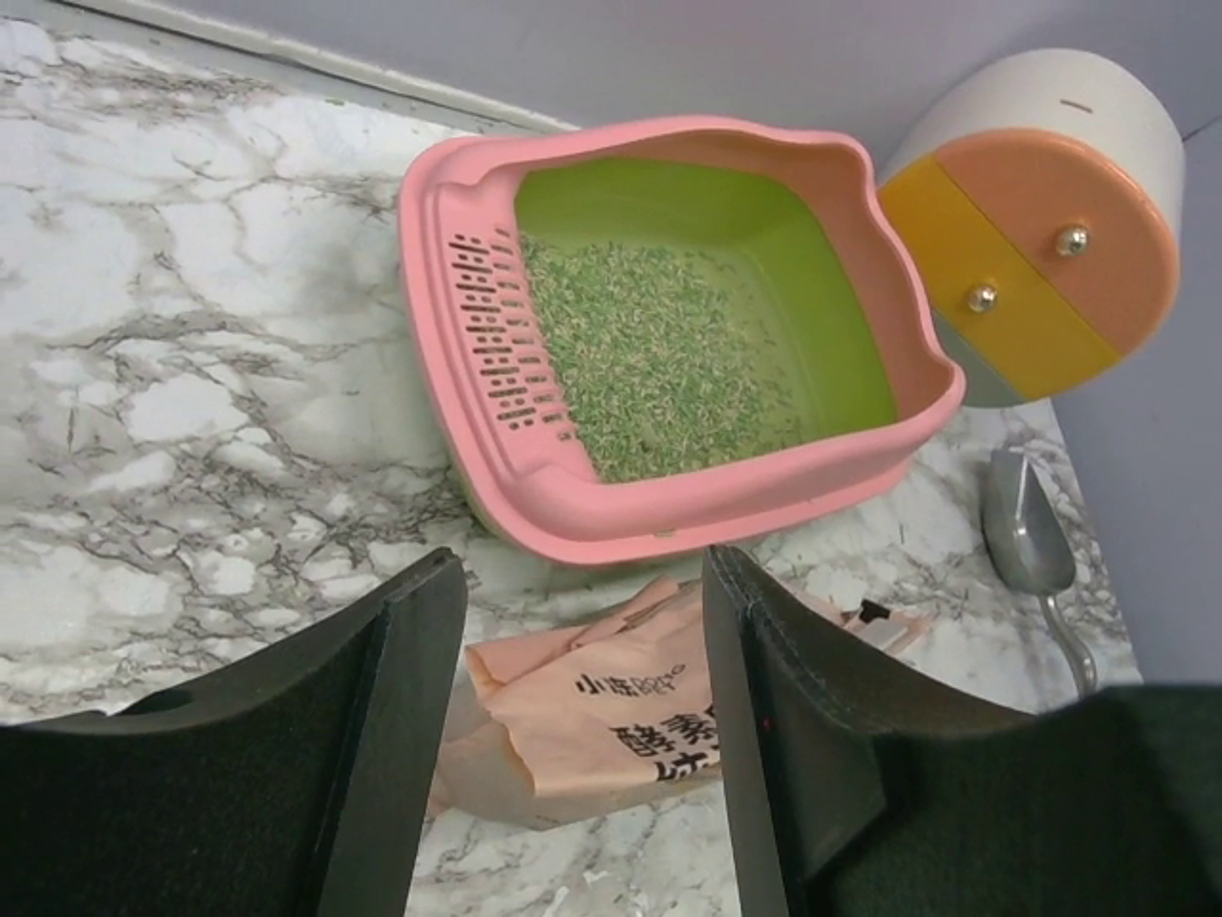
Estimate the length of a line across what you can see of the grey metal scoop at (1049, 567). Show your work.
Actual size ~ 6.6 cm
Opposite edges: (1010, 586), (1072, 557)
Size in the image = sqrt((1072 - 1010)**2 + (586 - 557)**2) = 68 px
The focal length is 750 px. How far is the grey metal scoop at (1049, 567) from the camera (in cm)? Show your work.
Distance = focal length * actual size / size in the image = 750 * 6.6 / 68 = 72.8 cm
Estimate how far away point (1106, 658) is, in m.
0.726
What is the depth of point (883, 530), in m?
0.638
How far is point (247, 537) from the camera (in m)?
0.406
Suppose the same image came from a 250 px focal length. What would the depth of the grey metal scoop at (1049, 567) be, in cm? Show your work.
Distance = focal length * actual size / size in the image = 250 * 6.6 / 68 = 24.3 cm
